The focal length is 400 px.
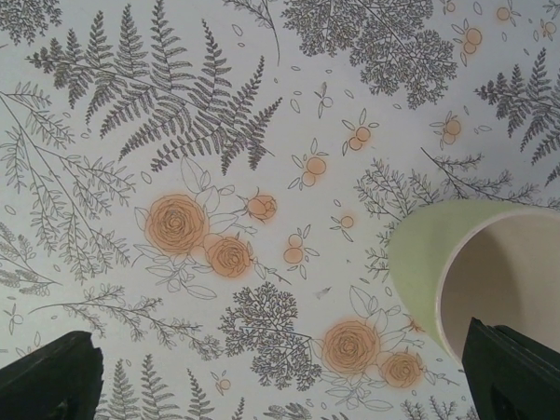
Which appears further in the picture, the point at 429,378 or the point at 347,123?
the point at 429,378

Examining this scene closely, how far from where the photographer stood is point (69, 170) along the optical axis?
256mm

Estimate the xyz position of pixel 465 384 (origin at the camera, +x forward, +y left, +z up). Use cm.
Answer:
(28.7, -13.4, -12.6)

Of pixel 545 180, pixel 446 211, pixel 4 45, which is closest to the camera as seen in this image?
pixel 446 211

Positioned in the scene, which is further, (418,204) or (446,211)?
(418,204)

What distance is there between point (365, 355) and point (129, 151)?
8.32 inches

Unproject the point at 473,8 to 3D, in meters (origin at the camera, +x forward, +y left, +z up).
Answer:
(0.257, -0.126, 0.131)

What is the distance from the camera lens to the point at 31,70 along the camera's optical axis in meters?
0.25

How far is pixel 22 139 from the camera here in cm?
25.2

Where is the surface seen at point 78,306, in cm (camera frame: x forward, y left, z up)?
(26.6, 13.4, -6.5)

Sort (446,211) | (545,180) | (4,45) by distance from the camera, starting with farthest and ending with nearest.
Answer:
(545,180)
(4,45)
(446,211)

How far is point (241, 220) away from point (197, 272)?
0.151ft

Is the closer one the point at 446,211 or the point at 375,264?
the point at 446,211

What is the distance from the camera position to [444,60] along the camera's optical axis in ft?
0.85

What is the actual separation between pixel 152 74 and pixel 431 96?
18.1cm

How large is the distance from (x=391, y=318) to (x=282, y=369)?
3.30 inches

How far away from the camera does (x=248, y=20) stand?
25.1 cm

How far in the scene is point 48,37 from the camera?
0.25 m

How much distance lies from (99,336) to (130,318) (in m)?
0.03

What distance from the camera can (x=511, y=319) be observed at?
0.724 feet

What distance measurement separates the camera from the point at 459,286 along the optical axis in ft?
0.86

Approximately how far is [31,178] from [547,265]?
30.7 cm

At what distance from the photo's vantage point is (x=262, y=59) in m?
0.25
